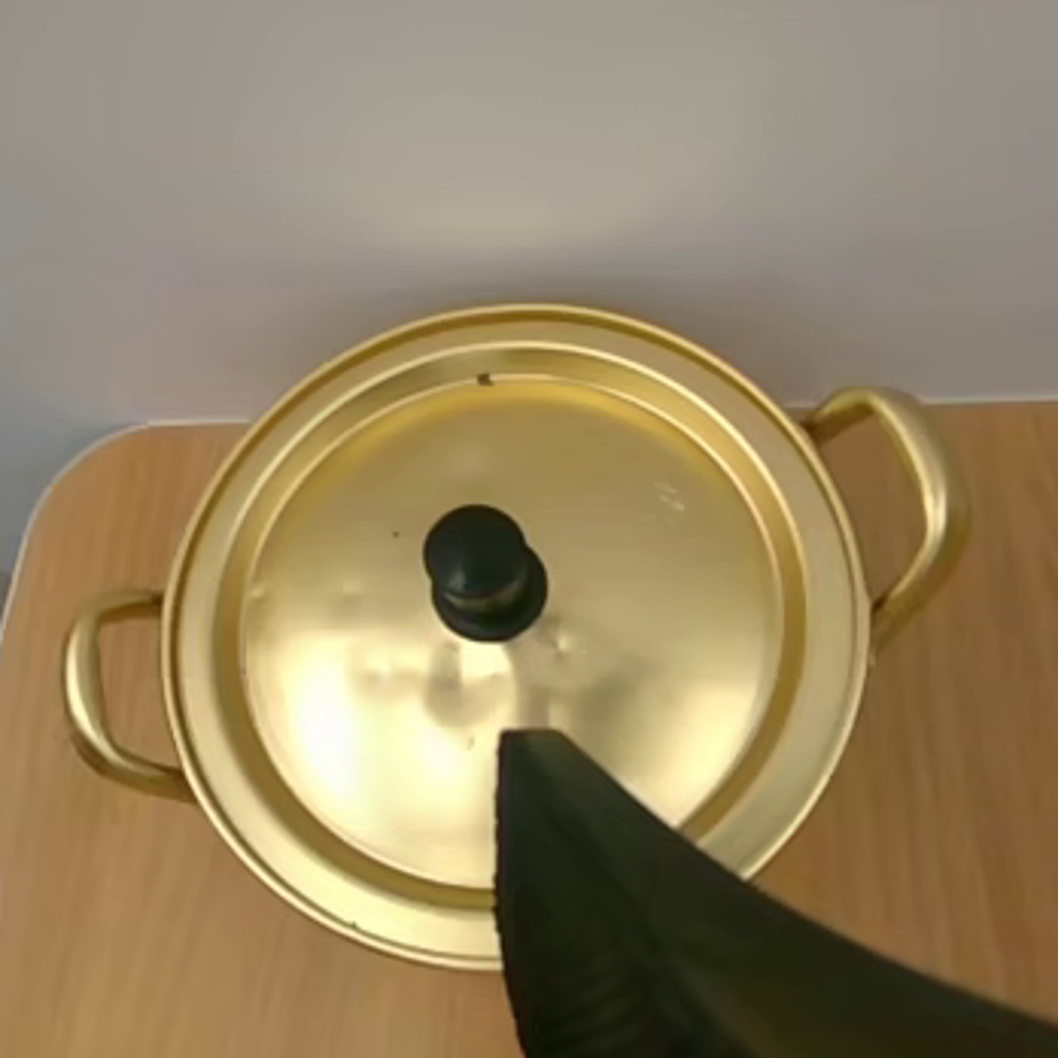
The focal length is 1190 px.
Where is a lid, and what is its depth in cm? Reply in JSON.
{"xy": [636, 560], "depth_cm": 28.3}
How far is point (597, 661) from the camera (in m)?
0.275
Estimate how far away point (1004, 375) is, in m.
0.348
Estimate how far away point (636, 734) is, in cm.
26.5
